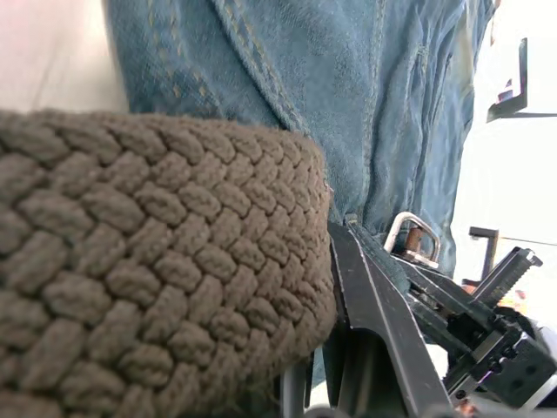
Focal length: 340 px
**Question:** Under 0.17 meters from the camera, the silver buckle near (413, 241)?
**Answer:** no

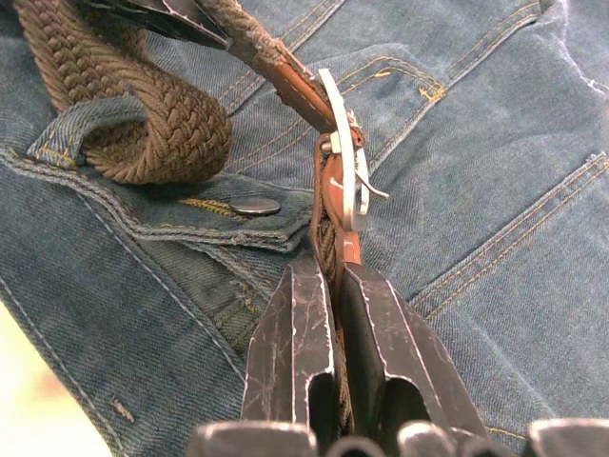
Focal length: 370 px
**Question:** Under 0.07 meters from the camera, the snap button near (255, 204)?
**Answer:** no

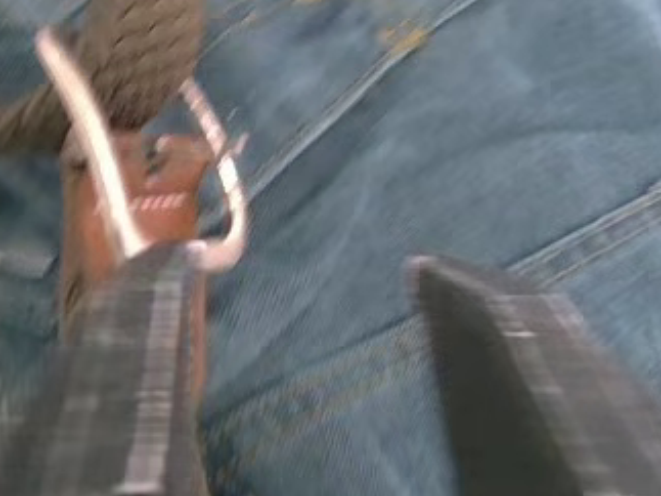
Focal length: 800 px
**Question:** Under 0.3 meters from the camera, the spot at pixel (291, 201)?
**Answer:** yes

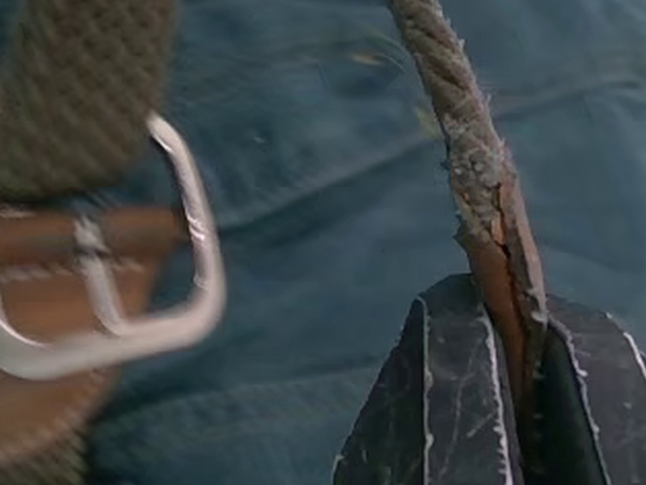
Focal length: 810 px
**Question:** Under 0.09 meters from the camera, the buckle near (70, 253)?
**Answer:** no

